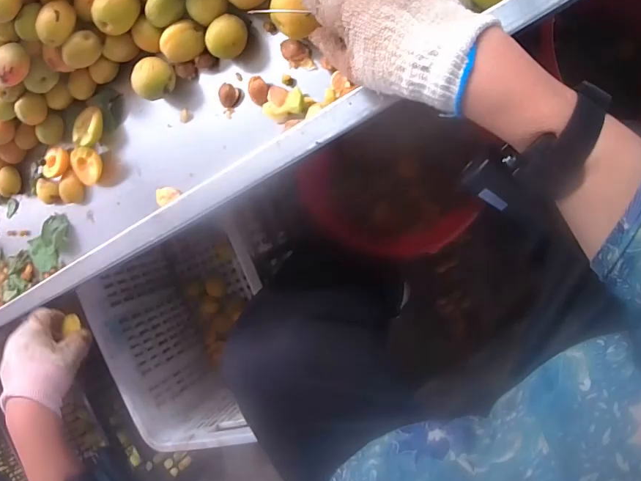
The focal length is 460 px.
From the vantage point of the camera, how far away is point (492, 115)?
23.5 cm

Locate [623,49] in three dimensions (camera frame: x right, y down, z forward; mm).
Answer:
(475, -259, 534)

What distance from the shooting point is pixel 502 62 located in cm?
22.3

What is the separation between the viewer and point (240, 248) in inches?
22.96

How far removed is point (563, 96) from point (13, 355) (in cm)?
47.7

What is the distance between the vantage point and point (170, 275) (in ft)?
2.970

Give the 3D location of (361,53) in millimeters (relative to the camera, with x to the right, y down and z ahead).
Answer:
(27, -111, 257)

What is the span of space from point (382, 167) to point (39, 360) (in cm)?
49.0

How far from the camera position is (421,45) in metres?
0.234

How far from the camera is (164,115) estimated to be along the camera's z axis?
0.449 metres

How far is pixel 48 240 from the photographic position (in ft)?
1.706

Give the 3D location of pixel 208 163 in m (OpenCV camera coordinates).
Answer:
(-0.113, -0.077, 0.443)

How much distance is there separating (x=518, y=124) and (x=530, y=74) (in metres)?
0.029

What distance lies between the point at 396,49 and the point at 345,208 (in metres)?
0.414

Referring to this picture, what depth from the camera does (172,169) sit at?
1.496 feet

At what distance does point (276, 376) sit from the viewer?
371mm
